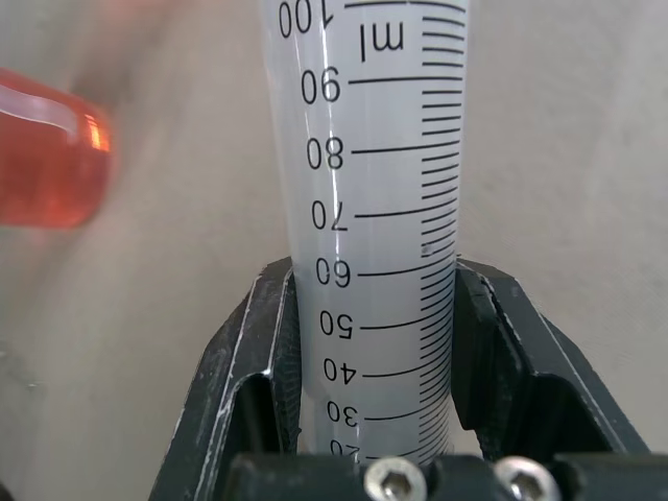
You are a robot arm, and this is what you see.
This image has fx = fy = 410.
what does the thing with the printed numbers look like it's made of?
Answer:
translucent plastic
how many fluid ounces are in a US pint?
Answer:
There are 16 US fluid ounces in a US pint.
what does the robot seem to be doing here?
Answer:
gripping a measuring tube
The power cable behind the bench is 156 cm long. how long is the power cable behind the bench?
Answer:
The power cable is 156 cm long.
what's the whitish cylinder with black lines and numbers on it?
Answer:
It's a graduated tube marked in ml, like a large syringe barrel.
Between the marked barrel at <377, 189> and the surface at <77, 232>, what's the distance, in cm? Round it. Use a full sentence.
Answer:
Measured in 3D, the distance from the marked barrel at <377, 189> to the surface at <77, 232> is 18 centimetres.
